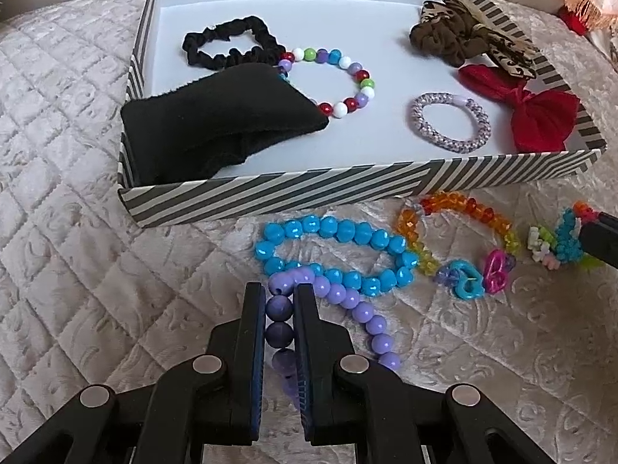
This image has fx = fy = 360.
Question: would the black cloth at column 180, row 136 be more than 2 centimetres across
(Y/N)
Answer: Y

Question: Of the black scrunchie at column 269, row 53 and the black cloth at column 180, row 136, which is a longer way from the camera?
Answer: The black scrunchie

